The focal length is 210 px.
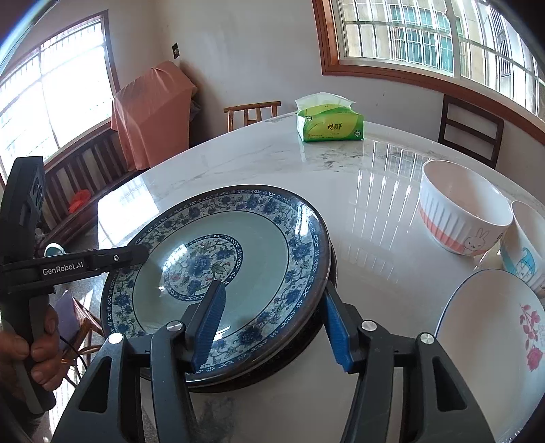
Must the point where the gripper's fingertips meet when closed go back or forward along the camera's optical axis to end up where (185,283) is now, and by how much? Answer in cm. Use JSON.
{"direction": "forward", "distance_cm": 3.5}

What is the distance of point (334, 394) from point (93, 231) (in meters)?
2.37

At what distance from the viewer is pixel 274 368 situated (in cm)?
9.3

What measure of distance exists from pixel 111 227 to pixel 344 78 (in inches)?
48.44

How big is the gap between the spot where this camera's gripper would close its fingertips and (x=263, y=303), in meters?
0.01

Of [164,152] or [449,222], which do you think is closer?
[449,222]

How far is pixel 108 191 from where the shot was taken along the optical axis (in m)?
1.64

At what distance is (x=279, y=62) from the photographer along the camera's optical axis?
41.66 inches

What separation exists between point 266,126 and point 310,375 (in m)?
0.58

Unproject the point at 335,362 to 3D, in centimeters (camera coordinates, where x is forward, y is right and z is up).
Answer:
(11.1, 4.1, -8.4)

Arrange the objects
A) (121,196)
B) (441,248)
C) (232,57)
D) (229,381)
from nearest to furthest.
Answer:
(229,381) → (441,248) → (121,196) → (232,57)

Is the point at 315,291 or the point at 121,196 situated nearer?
the point at 315,291

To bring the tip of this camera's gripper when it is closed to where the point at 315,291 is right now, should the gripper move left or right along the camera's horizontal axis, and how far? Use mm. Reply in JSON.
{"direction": "right", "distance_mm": 23}

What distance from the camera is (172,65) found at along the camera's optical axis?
1586mm

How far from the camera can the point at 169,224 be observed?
0.695 feet

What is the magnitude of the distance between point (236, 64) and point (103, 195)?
5.773 feet

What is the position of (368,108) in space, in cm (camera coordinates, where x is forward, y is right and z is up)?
(90.3, 52.0, 66.1)

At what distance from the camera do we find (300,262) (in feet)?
0.47

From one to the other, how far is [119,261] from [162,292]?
0.05m

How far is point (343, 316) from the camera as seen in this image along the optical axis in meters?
0.08

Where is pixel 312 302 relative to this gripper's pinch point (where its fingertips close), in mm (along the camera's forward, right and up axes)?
(-24, 20, -1)

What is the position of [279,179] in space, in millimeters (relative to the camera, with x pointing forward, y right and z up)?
(292, 10, 73)

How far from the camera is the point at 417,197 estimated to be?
0.743ft

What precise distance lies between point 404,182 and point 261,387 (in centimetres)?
30.1

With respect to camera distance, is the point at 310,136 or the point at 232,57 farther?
the point at 232,57

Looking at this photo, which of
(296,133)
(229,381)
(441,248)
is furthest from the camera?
(296,133)

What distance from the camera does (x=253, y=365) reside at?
86 mm
